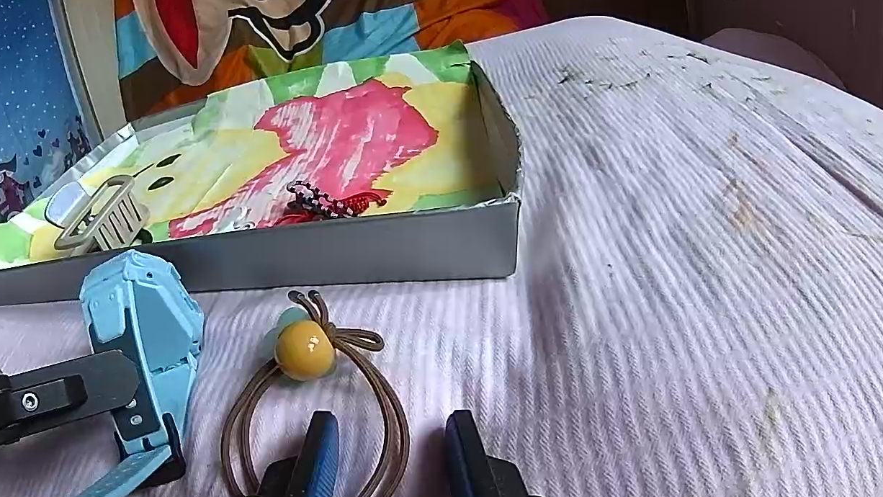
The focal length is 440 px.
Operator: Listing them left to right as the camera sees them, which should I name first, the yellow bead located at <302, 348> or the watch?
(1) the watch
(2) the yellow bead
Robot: 1
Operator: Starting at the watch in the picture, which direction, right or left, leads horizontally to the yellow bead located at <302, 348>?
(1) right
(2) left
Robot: 1
